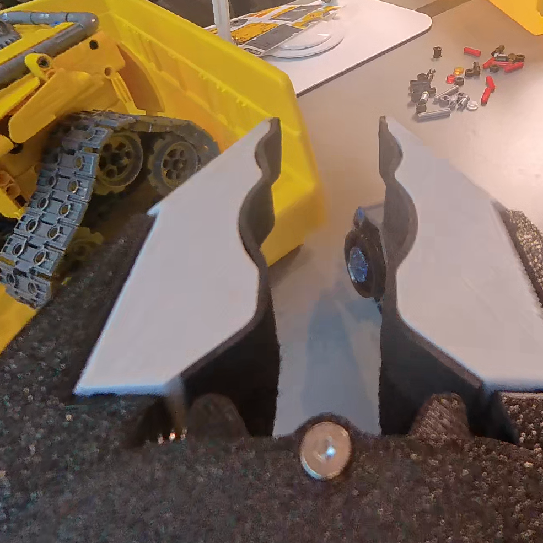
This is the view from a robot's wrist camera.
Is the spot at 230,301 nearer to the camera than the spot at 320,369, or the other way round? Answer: Closer: the spot at 230,301
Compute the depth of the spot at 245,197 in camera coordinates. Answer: Estimated at 10.0 cm.
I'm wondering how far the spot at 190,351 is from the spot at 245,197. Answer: About 3.8 cm.
